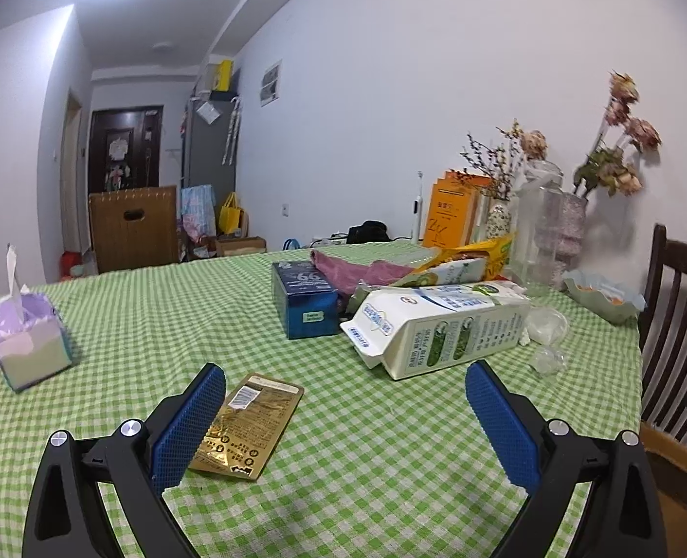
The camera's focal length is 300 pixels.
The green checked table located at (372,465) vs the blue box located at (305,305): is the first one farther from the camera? Nope
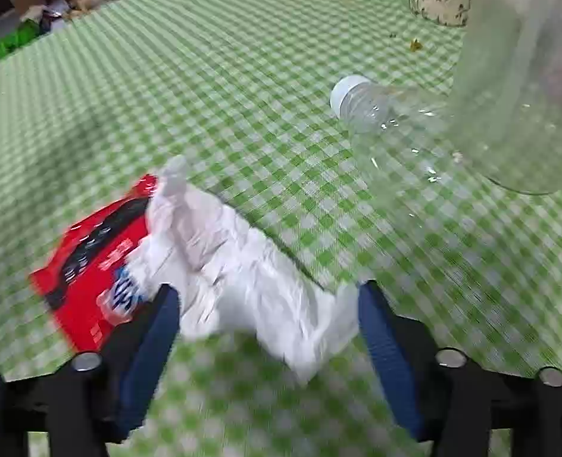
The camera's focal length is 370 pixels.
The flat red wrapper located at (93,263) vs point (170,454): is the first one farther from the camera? Yep
